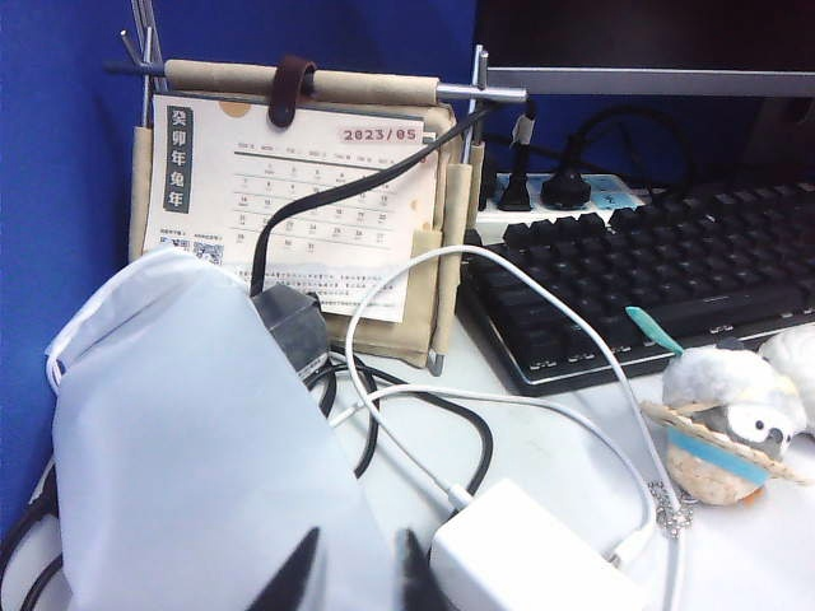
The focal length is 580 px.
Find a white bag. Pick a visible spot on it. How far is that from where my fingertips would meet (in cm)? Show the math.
Where the fingertips would meet: pixel (361, 538), depth ≈ 9.5 cm
White bag: pixel (199, 458), depth ≈ 21.0 cm
Ahead = object depth − fingertip depth = 21.0 − 9.5 = 11.5 cm
Right of the fingertips ≈ -7.0 cm
Down from the fingertips ≈ 1.7 cm
Straight-line distance = √(ahead² + right² + down²) = √(11.5² + (-7.0)² + 1.7²) = 13.6 cm
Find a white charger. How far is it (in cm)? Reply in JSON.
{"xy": [504, 556], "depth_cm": 20.8}
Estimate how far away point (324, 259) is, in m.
0.33
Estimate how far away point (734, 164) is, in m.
0.53
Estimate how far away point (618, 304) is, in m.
0.34
